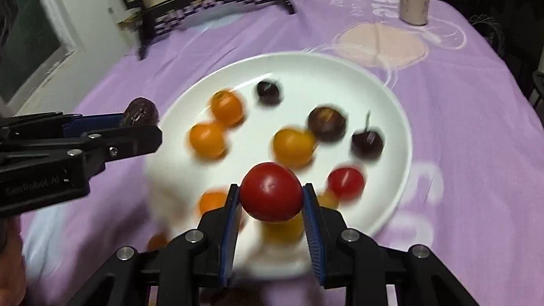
[request] With two side-by-side cameras at this spot, which would have the bigger pixel offset between views: the red tomato near (271, 191) or the dark fruit near (326, 123)?
[reply] the red tomato
[request] Would the dark fruit near (326, 123) need a longer hook than the red tomato near (271, 191) to pull it in to the camera?
[reply] yes
